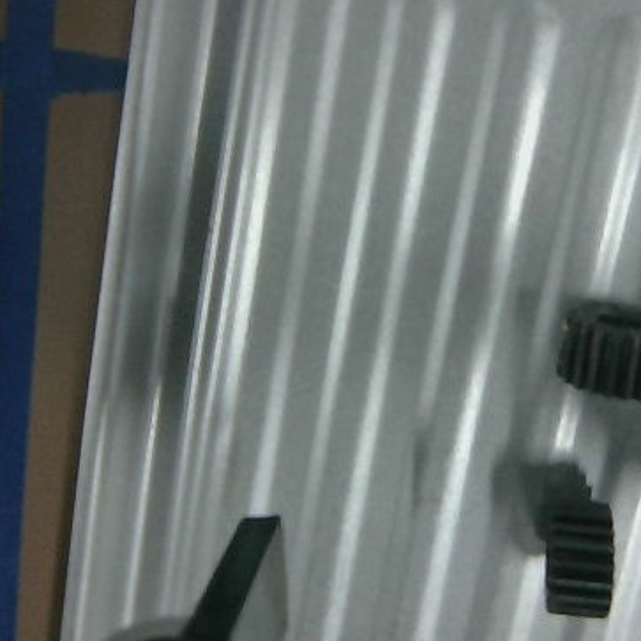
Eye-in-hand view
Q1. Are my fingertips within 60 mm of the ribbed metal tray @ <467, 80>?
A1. No

